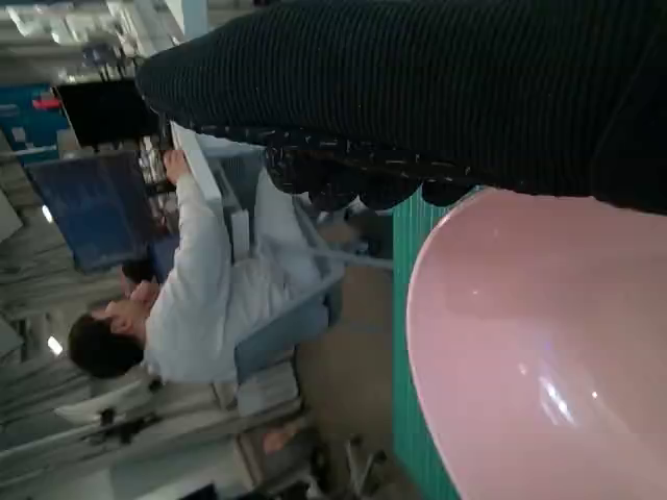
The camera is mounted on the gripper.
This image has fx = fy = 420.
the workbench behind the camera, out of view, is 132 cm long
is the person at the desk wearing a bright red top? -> no, it's a pale, whitish top
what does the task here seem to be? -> it looks like the black hand is about to handle the pink bowl.
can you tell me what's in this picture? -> it's a sideways view of a black ribbed gloved hand beside a shiny pink bowl, with someone sitting at a desk with monitors in the background.
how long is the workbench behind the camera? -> 132 cm
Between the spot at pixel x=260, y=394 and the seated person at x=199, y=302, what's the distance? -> Approximately 256.6 cm
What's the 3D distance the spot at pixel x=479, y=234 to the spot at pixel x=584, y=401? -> Approximately 11.1 cm
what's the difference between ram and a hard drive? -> ram holds data temporarily while the computer is working, while a hard drive keeps it even when the power is off.
